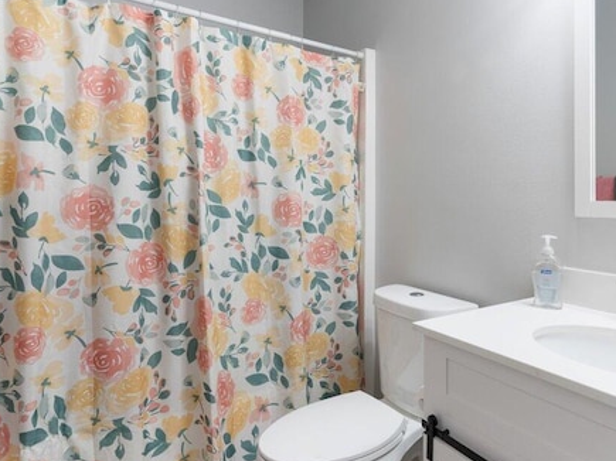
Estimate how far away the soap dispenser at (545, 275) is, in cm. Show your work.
Endpoints: (546, 234), (546, 308)
Physical size ≈ 20.4 cm
Size in pixels = 308 − 234 = 74 px
Focal length ≈ 430 px
Depth = focal length × physical size ÷ size in pixels = 430 × 20.4 ÷ 74 = 118.5 cm
